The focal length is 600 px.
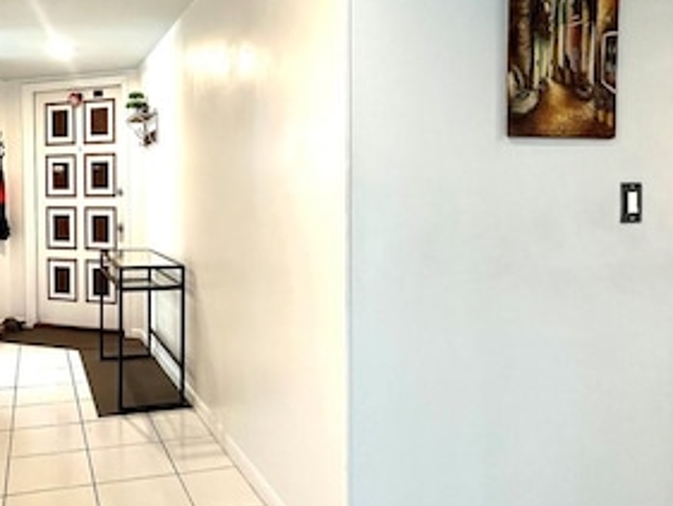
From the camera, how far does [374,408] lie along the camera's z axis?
1.95 meters

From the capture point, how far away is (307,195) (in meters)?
2.05

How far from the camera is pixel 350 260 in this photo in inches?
73.5

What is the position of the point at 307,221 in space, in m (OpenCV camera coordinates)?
(-0.12, -0.11, 2.06)

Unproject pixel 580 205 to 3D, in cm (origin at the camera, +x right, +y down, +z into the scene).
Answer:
(77, -17, 225)

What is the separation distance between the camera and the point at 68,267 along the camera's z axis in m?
5.24

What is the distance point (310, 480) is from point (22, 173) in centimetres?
444

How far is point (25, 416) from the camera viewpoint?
10.3 ft

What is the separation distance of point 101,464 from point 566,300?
6.72 feet

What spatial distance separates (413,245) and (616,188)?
0.80 meters

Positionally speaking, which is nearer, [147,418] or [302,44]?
[302,44]

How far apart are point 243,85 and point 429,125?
3.31 feet

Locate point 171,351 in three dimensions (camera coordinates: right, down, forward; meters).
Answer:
(-1.18, 0.68, 4.10)

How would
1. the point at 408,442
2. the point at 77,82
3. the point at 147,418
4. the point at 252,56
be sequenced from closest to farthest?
the point at 408,442 → the point at 252,56 → the point at 147,418 → the point at 77,82

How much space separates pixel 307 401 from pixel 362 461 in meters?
0.28

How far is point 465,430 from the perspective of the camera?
83.6 inches

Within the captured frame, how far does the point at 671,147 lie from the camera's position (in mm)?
2407

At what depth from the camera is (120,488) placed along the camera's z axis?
249 cm

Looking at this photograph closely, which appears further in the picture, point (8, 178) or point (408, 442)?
point (8, 178)

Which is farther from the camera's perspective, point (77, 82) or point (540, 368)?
point (77, 82)

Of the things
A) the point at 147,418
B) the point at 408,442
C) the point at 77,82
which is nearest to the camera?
the point at 408,442

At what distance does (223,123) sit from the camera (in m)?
2.89

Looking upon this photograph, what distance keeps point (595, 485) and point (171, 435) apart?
1874mm
